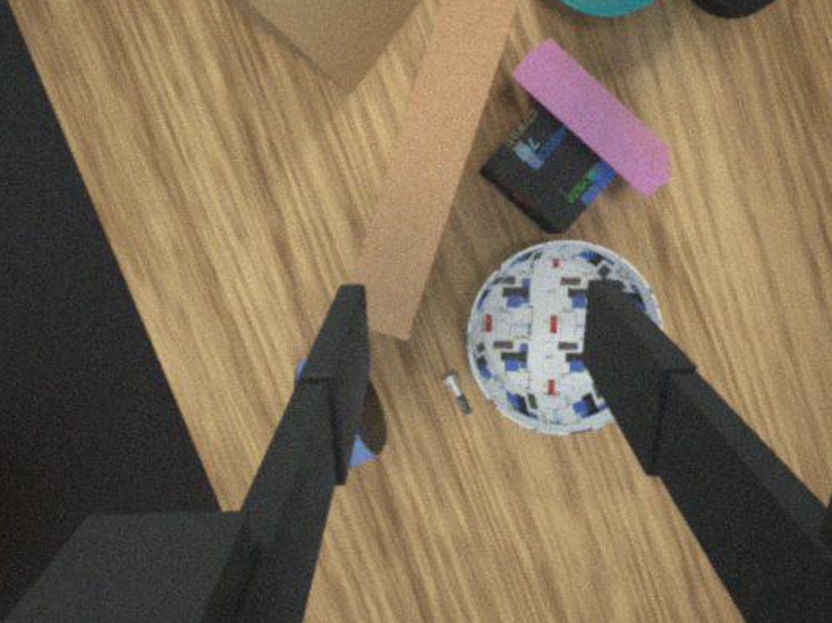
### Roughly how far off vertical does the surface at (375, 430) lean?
1 deg

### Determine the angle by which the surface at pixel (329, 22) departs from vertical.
45 deg

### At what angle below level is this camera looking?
81 deg

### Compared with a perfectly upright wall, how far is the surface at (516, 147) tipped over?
90 deg

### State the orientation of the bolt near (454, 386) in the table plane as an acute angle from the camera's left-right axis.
62 deg

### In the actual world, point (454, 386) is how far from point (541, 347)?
8cm

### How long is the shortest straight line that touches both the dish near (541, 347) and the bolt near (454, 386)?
2cm

